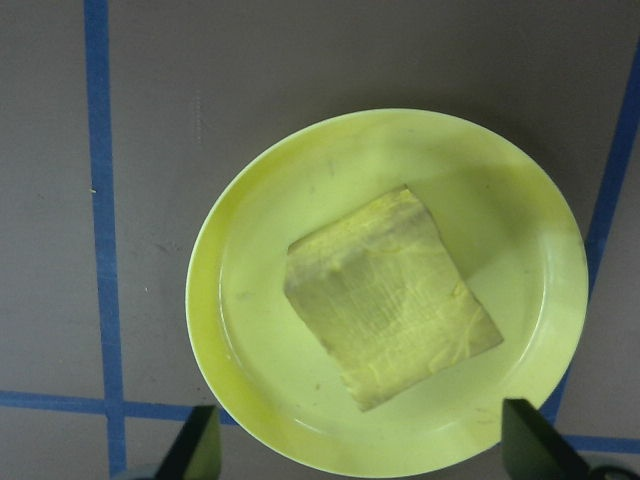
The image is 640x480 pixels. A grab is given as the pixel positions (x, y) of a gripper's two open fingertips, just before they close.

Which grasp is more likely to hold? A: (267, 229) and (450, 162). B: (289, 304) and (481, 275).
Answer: B

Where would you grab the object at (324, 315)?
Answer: [[303, 333], [469, 240]]

